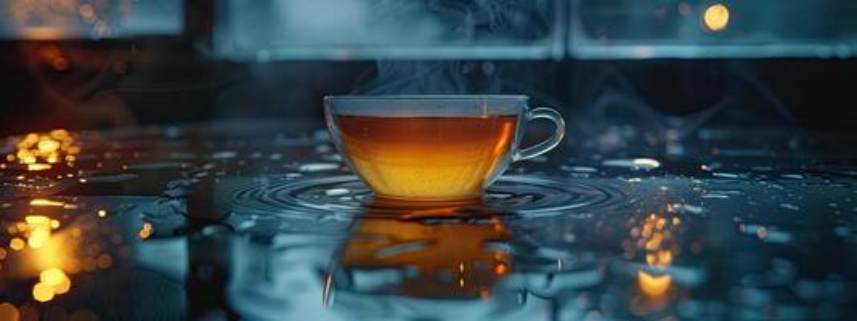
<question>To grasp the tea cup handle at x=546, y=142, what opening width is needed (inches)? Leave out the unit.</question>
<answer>0.8</answer>
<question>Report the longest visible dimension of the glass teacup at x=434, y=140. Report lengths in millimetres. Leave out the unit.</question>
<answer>107</answer>
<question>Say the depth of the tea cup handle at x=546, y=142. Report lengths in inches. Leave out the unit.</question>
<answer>30.0</answer>
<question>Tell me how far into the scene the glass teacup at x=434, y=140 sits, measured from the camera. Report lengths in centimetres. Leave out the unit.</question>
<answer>70.1</answer>
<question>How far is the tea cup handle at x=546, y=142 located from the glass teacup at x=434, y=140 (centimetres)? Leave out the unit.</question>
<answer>8.4</answer>
